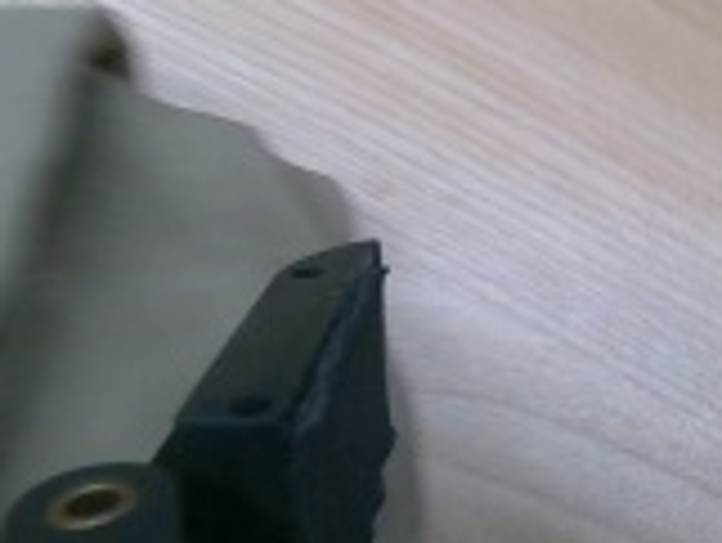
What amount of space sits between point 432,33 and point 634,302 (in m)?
0.058

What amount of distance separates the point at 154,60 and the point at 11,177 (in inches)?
1.13

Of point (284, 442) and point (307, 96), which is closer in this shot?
point (284, 442)

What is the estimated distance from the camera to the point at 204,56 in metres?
0.164

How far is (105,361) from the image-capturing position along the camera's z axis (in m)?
0.143

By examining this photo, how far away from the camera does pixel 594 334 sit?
14.9cm

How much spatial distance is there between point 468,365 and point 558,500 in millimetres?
24

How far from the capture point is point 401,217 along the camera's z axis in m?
0.154

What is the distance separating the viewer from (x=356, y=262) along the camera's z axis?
97 mm

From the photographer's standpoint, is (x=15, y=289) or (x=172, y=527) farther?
(x=15, y=289)

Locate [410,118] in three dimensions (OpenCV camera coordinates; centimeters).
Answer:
(0.9, -2.5, 16.2)

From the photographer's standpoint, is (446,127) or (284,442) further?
(446,127)

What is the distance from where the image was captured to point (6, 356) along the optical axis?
14.2cm

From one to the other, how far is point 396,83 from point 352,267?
75 mm

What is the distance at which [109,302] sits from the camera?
5.74 inches

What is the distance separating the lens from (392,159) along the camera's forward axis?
0.521 feet

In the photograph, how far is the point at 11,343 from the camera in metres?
0.143

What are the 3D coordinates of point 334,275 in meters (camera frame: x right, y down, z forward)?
(-0.002, 0.000, 0.095)

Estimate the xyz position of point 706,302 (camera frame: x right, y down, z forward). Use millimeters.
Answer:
(56, 5, 152)
